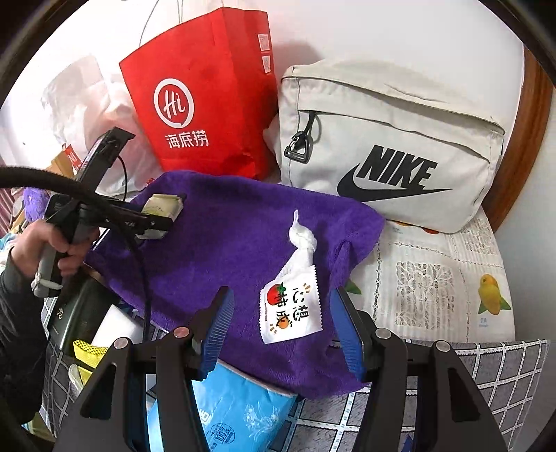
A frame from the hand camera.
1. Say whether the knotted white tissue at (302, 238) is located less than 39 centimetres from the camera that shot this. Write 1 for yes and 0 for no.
1
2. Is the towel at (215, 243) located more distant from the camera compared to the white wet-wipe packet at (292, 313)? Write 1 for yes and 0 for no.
1
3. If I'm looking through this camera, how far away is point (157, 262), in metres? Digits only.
0.250
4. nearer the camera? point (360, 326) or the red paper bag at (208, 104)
point (360, 326)
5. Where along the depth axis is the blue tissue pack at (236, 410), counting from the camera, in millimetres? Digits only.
102
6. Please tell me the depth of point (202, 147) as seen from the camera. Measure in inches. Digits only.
11.4
